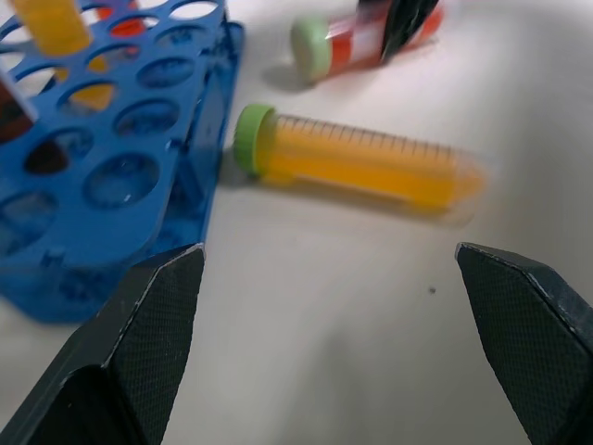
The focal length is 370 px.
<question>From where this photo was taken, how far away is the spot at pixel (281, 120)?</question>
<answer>Close to 0.179 meters.</answer>
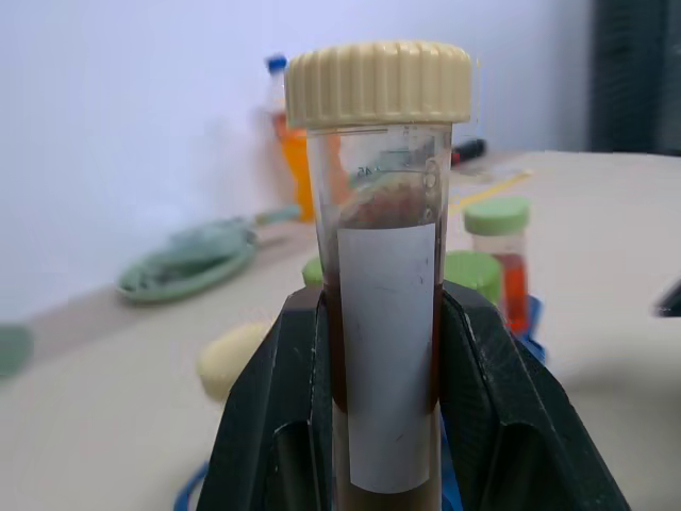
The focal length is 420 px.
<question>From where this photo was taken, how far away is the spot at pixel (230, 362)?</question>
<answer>Close to 0.151 meters.</answer>
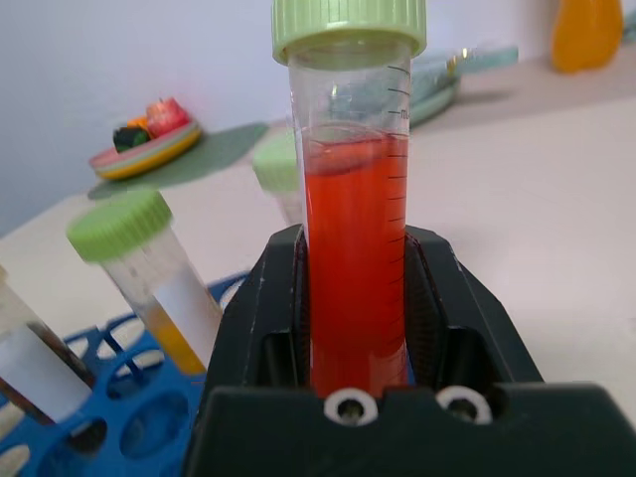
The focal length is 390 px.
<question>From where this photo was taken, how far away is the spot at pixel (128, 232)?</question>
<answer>Close to 0.125 meters.</answer>
